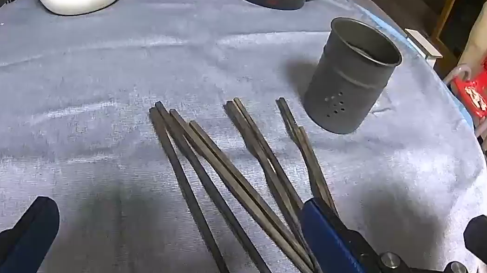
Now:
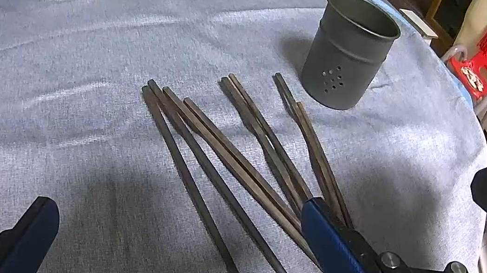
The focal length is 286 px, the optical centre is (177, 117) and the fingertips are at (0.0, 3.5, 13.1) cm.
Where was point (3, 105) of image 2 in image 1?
[12, 118]
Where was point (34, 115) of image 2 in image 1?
[43, 131]
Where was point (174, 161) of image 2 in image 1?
[178, 181]
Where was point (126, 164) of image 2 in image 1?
[132, 183]
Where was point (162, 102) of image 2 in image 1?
[168, 124]
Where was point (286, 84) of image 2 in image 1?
[289, 108]
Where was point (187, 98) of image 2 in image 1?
[193, 120]
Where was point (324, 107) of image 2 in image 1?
[326, 131]
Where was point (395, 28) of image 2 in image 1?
[396, 54]
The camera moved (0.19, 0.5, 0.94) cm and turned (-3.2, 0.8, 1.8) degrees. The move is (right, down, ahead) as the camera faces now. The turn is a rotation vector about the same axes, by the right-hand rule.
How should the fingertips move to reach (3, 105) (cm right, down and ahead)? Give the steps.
Same point in image 1: (12, 118)
Lens distortion: too large to triangulate
Depth by eye: about 26.7 cm
Right of the camera: about -18.8 cm
Down from the camera: about -1.4 cm
From the fingertips = (right, down, depth) - fingertips = (-18.8, -1.4, 26.7) - (0.0, 3.5, 13.1) = (-18.8, -4.9, 13.6) cm
Is that point where the fingertips would close? no
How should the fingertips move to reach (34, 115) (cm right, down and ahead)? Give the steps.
Same point in image 1: (43, 131)
Lens distortion: too large to triangulate
Depth by eye: about 26.1 cm
Right of the camera: about -14.3 cm
Down from the camera: about -0.2 cm
From the fingertips = (right, down, depth) - fingertips = (-14.3, -0.2, 26.1) - (0.0, 3.5, 13.1) = (-14.3, -3.7, 13.0) cm
Is that point where the fingertips would close? no
